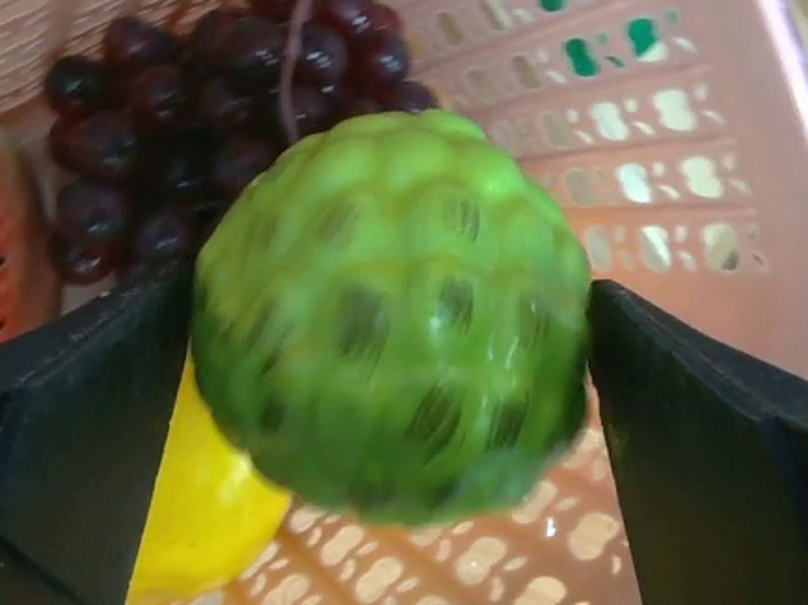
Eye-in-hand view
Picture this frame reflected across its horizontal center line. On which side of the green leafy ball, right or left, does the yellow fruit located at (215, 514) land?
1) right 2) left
2)
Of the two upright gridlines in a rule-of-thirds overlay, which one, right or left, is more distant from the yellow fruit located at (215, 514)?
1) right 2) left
1)
